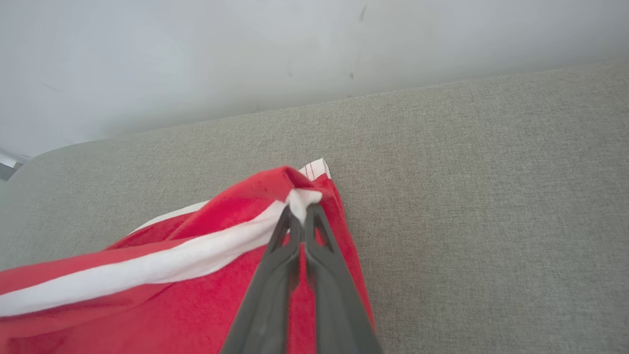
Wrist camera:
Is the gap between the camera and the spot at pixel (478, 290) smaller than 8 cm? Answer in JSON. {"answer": false}
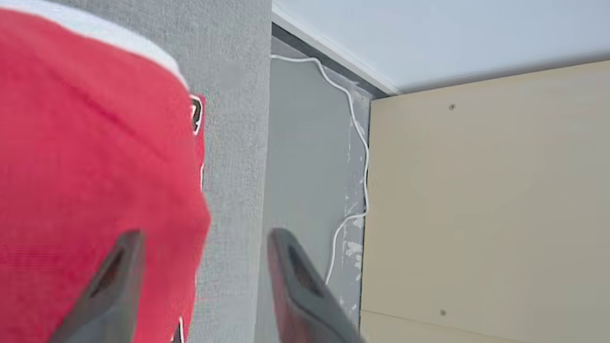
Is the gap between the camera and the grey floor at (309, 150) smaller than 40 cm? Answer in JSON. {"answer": false}
